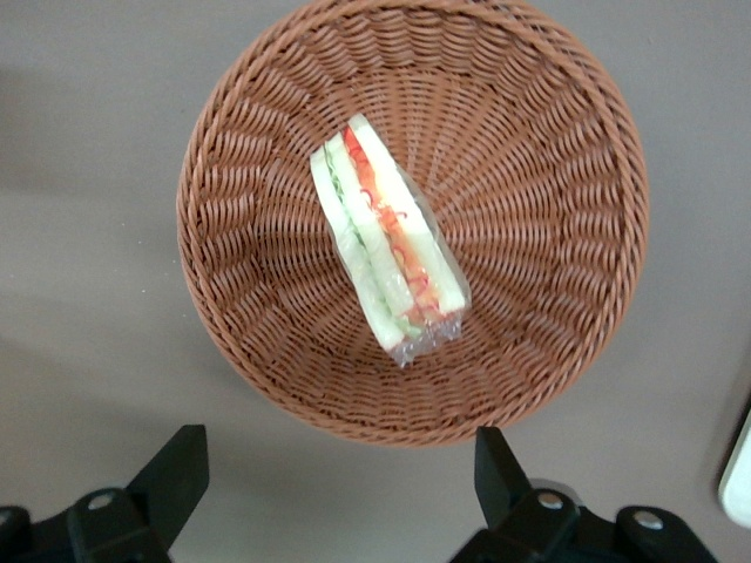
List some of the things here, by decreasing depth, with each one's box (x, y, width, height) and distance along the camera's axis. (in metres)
- brown wicker basket: [177, 0, 471, 446], 0.305 m
- wrapped sandwich: [311, 115, 160, 252], 0.222 m

